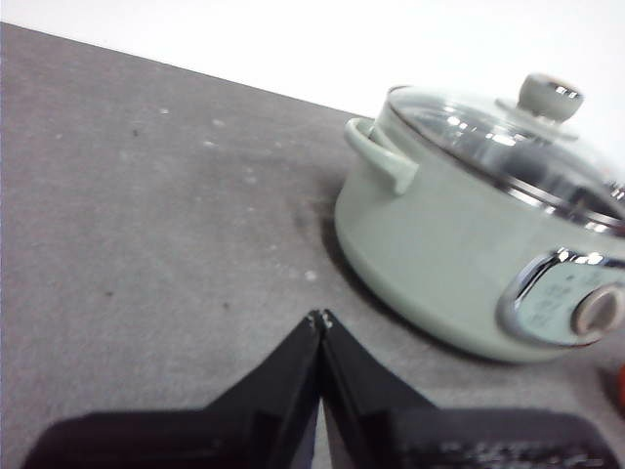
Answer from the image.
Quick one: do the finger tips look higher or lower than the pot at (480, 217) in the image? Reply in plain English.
In the image, the finger tips appear lower than the pot at (480, 217).
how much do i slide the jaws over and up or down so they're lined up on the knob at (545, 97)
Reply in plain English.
Before approaching the knob at (545, 97), the arm must first move 16.9 cm right and 5.2 cm up.
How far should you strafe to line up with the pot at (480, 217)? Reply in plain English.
The left/right displacement of the pot at (480, 217) relative to the tool tip is 10.2 cm right.
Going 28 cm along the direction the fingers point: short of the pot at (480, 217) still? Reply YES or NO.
NO
